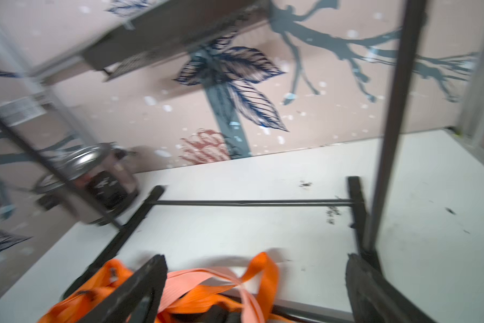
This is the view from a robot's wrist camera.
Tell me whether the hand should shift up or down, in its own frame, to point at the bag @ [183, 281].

Down.

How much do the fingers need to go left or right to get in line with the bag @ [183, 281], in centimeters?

11.9 cm to the left.

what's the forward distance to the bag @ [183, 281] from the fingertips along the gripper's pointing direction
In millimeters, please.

121 mm.

